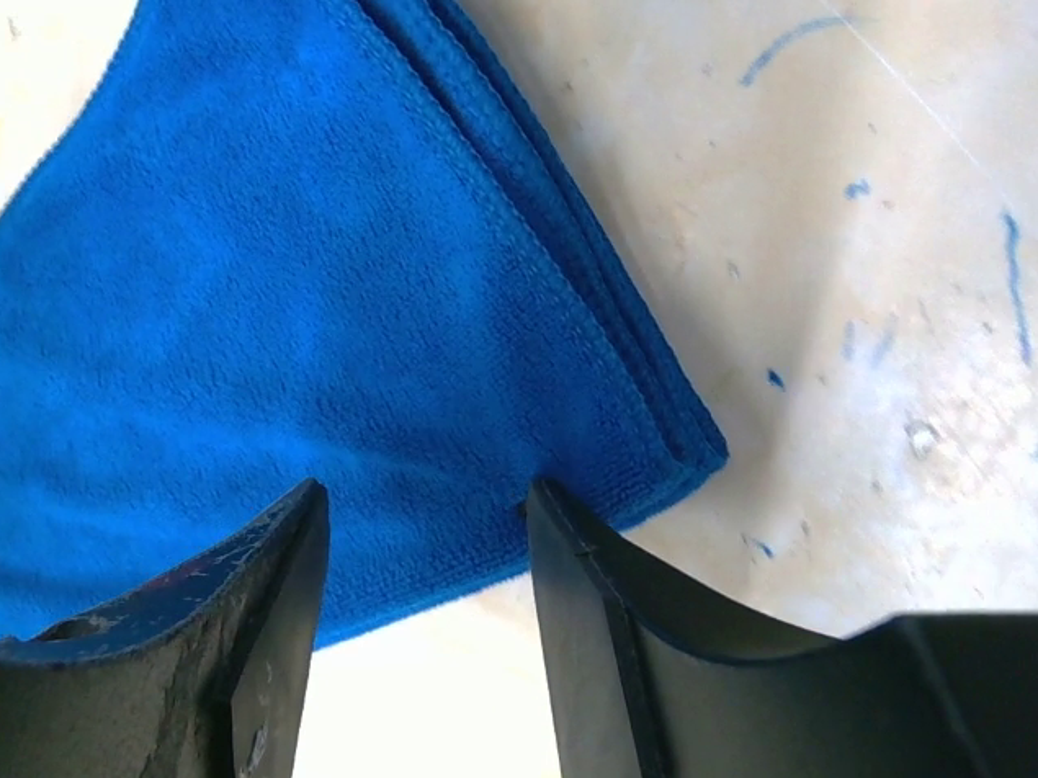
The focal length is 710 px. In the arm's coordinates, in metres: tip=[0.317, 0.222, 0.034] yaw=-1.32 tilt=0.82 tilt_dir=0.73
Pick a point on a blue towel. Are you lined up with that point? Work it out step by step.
Blue towel: pixel (288, 286)
Spot straight below the gripper: (458, 478)
Gap right in the picture ≈ -0.045 m
Gap up in the picture ≈ 0.042 m
Picture right, in the arm's axes = (cos(yaw), sin(yaw)) = (cos(-1.32), sin(-1.32)) = (0.248, -0.969)
Picture up, in the arm's axes = (-sin(yaw), cos(yaw)) = (0.969, 0.248)
Move = gap right × picture right + gap up × picture up = -0.045 × (0.248, -0.969) + 0.042 × (0.969, 0.248) = (0.030, 0.054) m
Goal = tip + move = (0.317, 0.222) + (0.030, 0.054) = (0.347, 0.276) m
Distance to move = √(0.030² + 0.054²) = 0.062 m
Lined up (within 0.02 m)? 0.062 ≥ 0.02, so no
